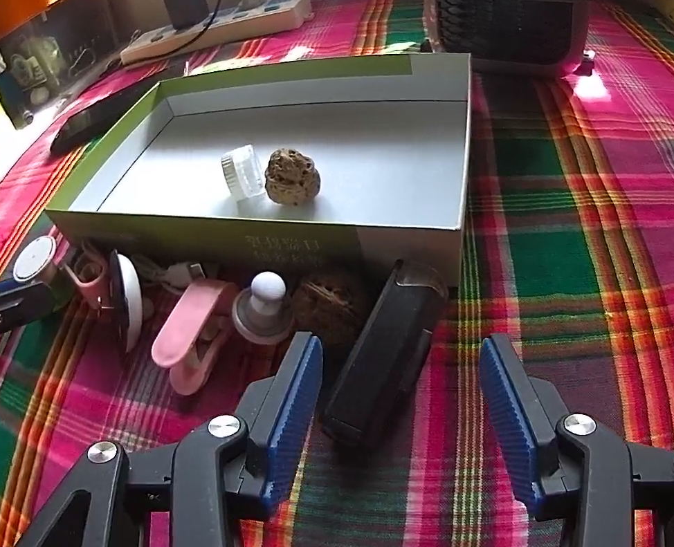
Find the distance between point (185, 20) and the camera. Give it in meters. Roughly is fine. Its depth is about 0.44 meters.
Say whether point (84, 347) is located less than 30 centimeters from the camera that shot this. yes
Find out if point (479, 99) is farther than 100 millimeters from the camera yes
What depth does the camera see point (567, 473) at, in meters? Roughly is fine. The camera is 0.07 meters from point (567, 473).
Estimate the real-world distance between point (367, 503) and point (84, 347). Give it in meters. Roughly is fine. It's about 0.16 meters.
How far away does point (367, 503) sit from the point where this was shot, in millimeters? 127 millimeters or so.
